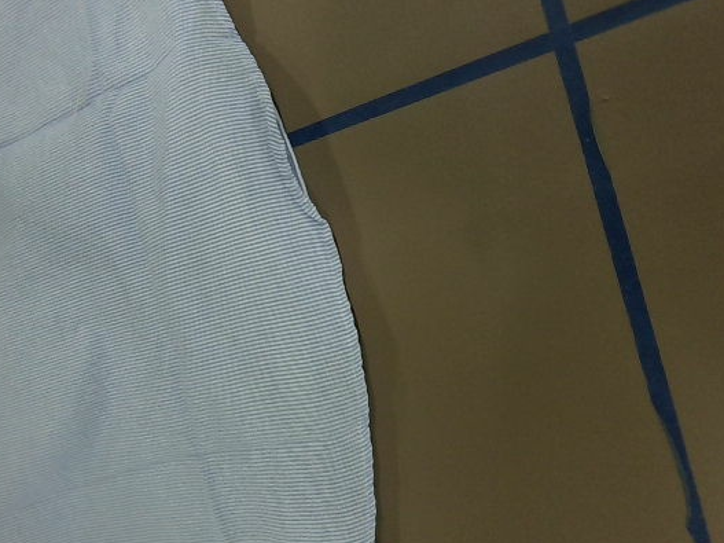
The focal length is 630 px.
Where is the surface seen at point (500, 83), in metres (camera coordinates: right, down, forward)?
(0.075, -0.102, 0.344)

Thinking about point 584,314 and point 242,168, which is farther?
point 242,168

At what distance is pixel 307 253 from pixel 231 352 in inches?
3.27

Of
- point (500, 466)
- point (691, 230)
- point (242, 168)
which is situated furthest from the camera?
point (242, 168)

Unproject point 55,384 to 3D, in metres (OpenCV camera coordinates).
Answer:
(-0.230, 0.085, 0.471)

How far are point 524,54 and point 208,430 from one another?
30.3 centimetres

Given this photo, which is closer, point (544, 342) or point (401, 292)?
point (544, 342)

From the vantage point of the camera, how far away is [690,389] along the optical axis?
0.327m

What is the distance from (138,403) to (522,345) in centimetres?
26.6

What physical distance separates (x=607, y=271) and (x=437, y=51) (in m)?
0.151

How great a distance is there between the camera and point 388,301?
14.98 inches

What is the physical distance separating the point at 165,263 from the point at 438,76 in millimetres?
214

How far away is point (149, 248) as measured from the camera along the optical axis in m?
0.425

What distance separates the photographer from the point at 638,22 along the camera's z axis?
0.318 m

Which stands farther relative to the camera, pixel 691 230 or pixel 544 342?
pixel 544 342

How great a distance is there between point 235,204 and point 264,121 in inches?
2.20

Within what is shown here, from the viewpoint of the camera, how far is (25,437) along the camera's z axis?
0.487 meters

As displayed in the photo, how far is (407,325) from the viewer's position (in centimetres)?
37.8

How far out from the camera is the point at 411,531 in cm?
38.8

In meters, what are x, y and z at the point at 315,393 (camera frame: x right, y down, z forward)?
(-0.029, 0.075, 0.391)

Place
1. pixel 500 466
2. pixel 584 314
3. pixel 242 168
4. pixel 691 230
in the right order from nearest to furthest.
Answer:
pixel 691 230 → pixel 584 314 → pixel 500 466 → pixel 242 168

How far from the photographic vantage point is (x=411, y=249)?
0.372m

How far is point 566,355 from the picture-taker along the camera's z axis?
0.346 m
